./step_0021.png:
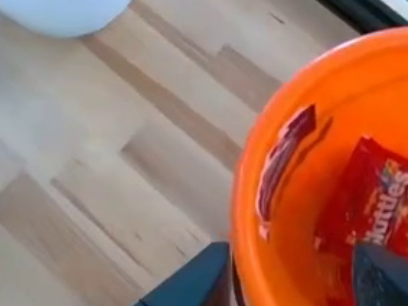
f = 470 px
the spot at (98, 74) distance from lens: 359 millimeters
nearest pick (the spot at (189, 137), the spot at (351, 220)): the spot at (351, 220)
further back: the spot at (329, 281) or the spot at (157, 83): the spot at (157, 83)
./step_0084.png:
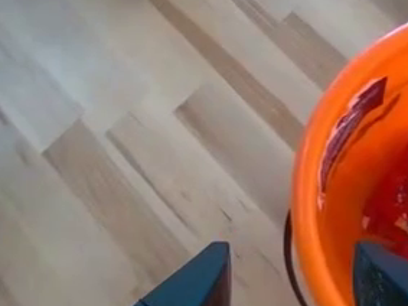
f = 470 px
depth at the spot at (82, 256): 334 millimeters
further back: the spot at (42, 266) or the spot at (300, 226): the spot at (42, 266)
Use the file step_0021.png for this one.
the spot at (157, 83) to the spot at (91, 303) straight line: 163 millimeters
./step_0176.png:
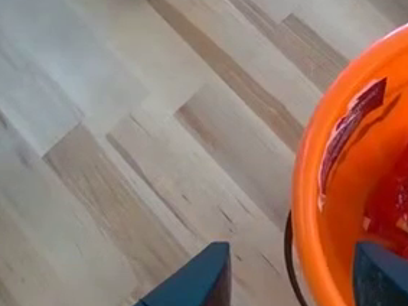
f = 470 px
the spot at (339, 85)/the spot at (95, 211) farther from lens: the spot at (95, 211)
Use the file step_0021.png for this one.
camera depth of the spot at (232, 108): 342 millimeters
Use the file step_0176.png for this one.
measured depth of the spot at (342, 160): 275 millimeters
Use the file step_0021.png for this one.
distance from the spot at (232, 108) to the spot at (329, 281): 139 millimeters
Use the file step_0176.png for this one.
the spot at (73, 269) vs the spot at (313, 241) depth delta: 153 millimeters
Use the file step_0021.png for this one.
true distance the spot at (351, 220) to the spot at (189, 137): 127 millimeters
